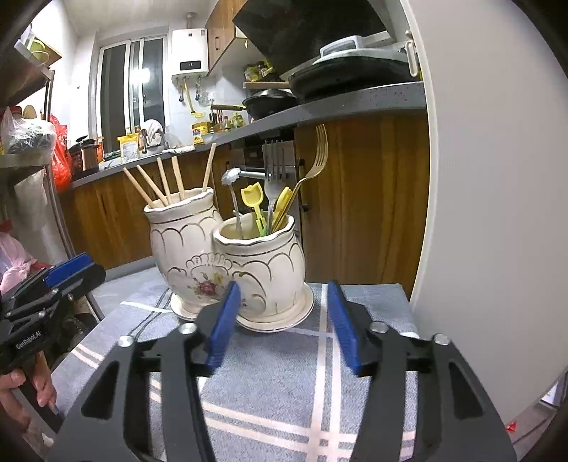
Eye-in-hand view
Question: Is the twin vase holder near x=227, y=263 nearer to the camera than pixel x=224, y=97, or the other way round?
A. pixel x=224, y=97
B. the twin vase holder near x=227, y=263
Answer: B

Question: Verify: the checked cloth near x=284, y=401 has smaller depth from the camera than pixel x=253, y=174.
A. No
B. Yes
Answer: B

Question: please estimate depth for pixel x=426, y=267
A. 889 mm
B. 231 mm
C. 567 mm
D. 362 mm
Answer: B

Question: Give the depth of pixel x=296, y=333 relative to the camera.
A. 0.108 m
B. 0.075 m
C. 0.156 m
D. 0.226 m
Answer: D

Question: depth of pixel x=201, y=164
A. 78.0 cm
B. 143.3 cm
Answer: B

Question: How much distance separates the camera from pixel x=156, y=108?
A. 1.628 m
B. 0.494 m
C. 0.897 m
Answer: A

